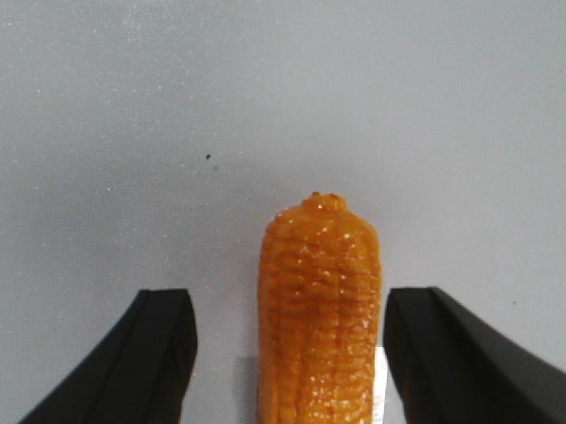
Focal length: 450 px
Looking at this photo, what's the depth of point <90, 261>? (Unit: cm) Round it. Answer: approximately 18 cm
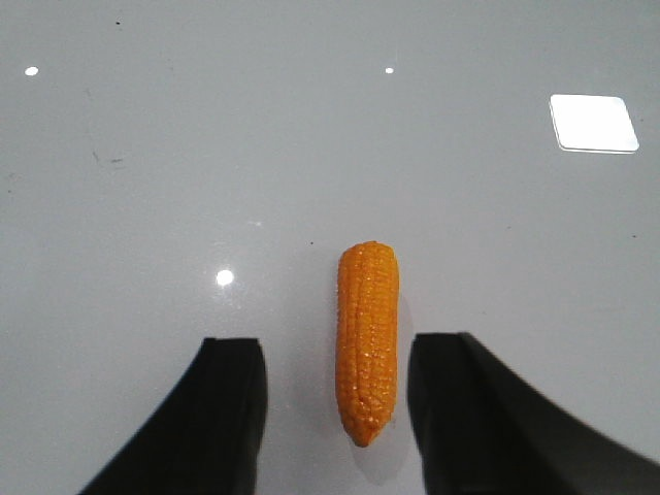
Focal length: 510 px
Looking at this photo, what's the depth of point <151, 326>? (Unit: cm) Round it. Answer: approximately 37 cm
